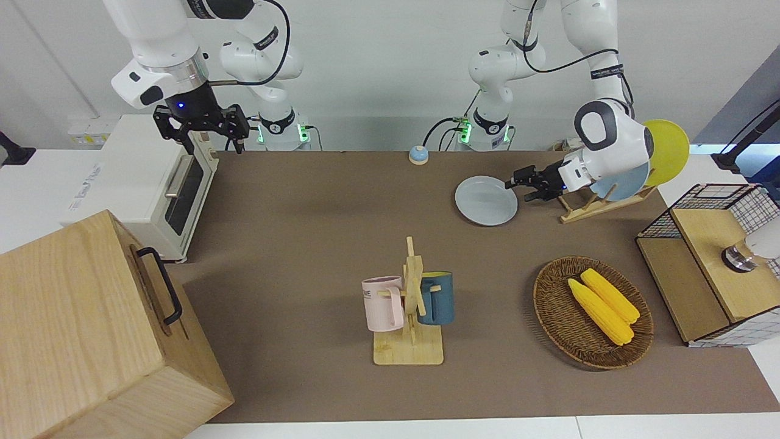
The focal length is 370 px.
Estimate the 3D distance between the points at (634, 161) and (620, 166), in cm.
2.9
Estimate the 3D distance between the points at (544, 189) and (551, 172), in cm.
6.7
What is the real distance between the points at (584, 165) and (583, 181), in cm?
3.8
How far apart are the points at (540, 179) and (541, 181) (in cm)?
1.0
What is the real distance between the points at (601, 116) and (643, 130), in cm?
9.1
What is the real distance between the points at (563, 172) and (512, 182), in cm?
16.3
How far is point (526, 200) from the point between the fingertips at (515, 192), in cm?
4.5
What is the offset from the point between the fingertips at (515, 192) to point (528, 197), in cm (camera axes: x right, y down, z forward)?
4.3, 1.3, 1.1
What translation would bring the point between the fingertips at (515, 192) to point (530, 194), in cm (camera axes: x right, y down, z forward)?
4.8, 0.3, 1.0
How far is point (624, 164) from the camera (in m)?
0.838
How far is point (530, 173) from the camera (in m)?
0.971
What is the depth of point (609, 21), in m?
0.801
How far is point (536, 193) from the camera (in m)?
1.073
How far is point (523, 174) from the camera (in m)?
0.983
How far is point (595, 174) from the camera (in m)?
0.887
